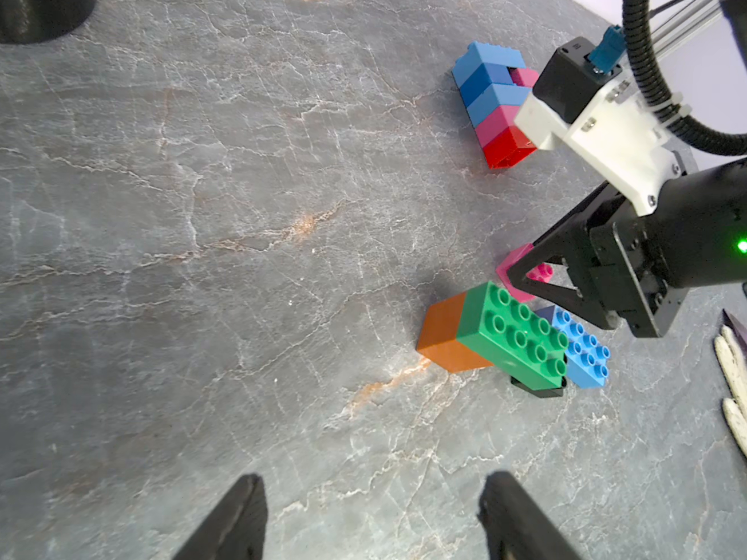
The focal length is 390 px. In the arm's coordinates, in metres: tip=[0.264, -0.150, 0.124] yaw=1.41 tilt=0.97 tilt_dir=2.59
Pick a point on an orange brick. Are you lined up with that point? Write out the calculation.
Orange brick: pixel (447, 336)
Spot straight below the gripper: (253, 473)
Error right in the picture ≈ 0.097 m
Error up in the picture ≈ 0.066 m
Picture right, in the arm's axes = (cos(yaw), sin(yaw)) = (cos(1.41), sin(1.41)) = (0.160, 0.987)
Picture up, in the arm's axes = (-sin(yaw), cos(yaw)) = (-0.987, 0.160)
Move = error right × picture right + error up × picture up = 0.097 × (0.160, 0.987) + 0.066 × (-0.987, 0.160) = (-0.050, 0.106) m
New position = tip + move = (0.264, -0.150) + (-0.050, 0.106) = (0.214, -0.044) m
Distance to move = √((-0.050)² + 0.106²) = 0.117 m
Lined up (within 0.02 m)? 0.117 ≥ 0.02, so no
